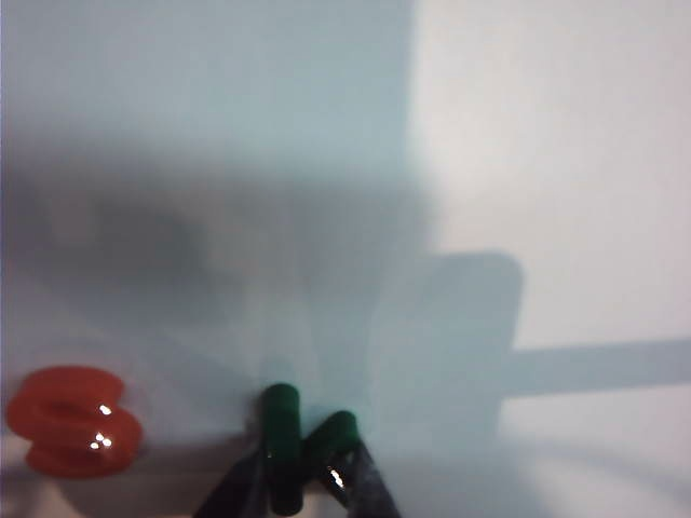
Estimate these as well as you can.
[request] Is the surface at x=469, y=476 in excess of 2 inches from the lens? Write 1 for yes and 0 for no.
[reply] 1
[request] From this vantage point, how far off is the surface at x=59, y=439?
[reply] The surface at x=59, y=439 lies at roughly 3.3 inches from the camera.
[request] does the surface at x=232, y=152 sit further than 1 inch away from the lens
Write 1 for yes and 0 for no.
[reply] 1
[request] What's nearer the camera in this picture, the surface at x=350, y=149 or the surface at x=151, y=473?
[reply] Of the surface at x=350, y=149 and the surface at x=151, y=473, the camera is closer to the surface at x=350, y=149.
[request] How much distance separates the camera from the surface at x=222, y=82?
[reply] The scene depth at the surface at x=222, y=82 is 2.5 inches.
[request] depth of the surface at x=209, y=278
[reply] The surface at x=209, y=278 is at a depth of 3.0 inches.
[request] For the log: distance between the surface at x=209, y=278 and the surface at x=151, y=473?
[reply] The distance from the surface at x=209, y=278 to the surface at x=151, y=473 is 1.8 inches.
